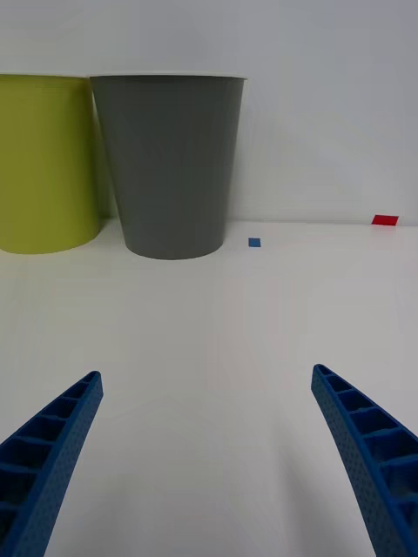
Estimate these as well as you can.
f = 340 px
> How far into the scene is pixel column 125, row 137, counting from the camera? Roughly is fine.
About 40 centimetres.
> How far back is pixel column 346, row 28 relative to pixel column 270, row 338, as seen by the camera? Roughly is fine.
About 16 centimetres.
> Checking: how far is pixel column 206, row 533 from my camera right now? Roughly is fine.
About 18 centimetres.
> What's the camera's distance to pixel column 361, row 99? Roughly is fine.
About 54 centimetres.
> I need the actual distance from pixel column 87, row 532 to pixel column 346, row 28, not the on-screen one. Roughly is fine.
About 65 centimetres.
> Quick one: depth of pixel column 87, row 532? Roughly is fine.
About 18 centimetres.
> From the camera, how far is pixel column 286, row 87? Roughly is fine.
About 53 centimetres.
> how far is it pixel column 206, row 533 to pixel column 286, row 87
Roughly is fine.
About 58 centimetres.
